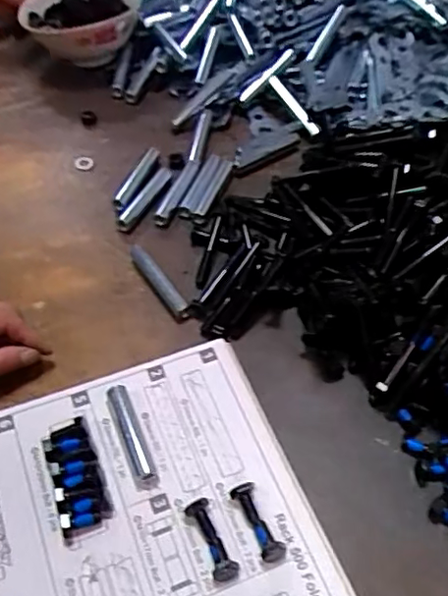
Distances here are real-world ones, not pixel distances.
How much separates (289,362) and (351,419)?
7.3 cm

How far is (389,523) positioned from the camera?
1.338ft

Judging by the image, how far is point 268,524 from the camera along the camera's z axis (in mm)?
378

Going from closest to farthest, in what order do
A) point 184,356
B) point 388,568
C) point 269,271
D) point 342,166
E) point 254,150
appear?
1. point 388,568
2. point 184,356
3. point 269,271
4. point 342,166
5. point 254,150

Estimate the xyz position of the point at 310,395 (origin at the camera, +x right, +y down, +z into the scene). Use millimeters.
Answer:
(73, 82, 481)

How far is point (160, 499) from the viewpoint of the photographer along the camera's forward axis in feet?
1.279

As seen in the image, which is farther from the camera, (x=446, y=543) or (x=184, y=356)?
(x=184, y=356)

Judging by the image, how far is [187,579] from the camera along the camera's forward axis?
355 mm

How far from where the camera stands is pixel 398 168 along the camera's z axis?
56.1 cm

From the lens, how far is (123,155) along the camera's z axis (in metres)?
0.676

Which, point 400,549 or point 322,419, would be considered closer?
point 400,549

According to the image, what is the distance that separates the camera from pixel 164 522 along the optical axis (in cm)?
37.9

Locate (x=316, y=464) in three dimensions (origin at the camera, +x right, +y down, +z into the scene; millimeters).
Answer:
(71, 128, 432)

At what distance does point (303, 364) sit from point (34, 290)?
0.840 ft

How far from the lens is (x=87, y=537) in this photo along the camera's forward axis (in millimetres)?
373

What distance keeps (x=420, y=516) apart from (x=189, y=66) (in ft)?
1.890

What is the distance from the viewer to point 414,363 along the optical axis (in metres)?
0.467

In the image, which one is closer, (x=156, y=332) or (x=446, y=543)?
(x=446, y=543)

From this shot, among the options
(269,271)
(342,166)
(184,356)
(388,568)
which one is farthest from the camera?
(342,166)

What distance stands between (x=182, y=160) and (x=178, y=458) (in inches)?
13.91

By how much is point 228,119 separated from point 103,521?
0.497 metres

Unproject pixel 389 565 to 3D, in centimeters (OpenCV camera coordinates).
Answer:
(11.7, 18.9, 38.9)

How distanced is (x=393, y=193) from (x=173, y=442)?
1.059 feet
